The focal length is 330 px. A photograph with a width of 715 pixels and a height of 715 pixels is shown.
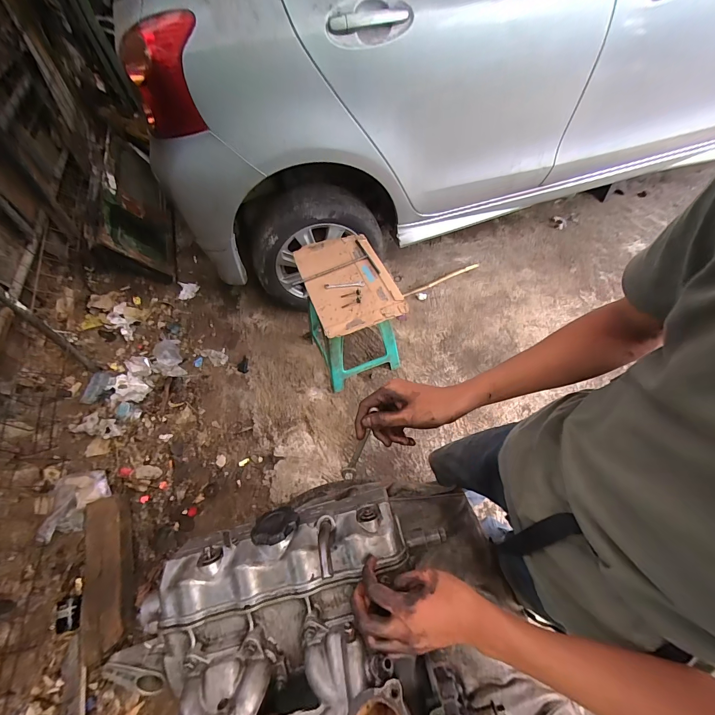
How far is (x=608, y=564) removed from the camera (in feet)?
0.998

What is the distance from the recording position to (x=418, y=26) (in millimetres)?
928

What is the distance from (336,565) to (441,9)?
1.332 meters

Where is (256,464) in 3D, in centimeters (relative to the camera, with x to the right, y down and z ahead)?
(-39.5, 41.8, 130.9)

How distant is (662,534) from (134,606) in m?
1.391

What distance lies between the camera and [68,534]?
112.0 cm

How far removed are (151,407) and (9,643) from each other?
751 millimetres

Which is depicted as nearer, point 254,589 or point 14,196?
point 254,589

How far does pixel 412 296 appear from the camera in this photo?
5.492 ft

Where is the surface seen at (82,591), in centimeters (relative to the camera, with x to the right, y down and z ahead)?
(-85.7, 72.8, 104.4)

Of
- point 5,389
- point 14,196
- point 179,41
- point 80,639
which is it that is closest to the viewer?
point 179,41

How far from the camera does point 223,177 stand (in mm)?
1087

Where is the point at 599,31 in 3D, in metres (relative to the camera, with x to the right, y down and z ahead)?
(0.913, -1.230, 1.263)

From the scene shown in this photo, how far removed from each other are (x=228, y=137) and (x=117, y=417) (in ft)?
3.657

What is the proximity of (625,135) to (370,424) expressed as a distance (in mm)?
1669

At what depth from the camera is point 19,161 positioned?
1313mm

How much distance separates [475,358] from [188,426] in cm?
124.8

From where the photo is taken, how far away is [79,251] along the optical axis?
1.533 meters

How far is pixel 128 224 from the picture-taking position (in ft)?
5.284

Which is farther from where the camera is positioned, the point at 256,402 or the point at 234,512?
the point at 256,402

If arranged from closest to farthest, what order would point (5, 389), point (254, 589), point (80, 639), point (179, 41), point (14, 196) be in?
point (254, 589) < point (179, 41) < point (80, 639) < point (5, 389) < point (14, 196)

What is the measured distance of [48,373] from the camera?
131.0cm

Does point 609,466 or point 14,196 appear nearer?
point 609,466
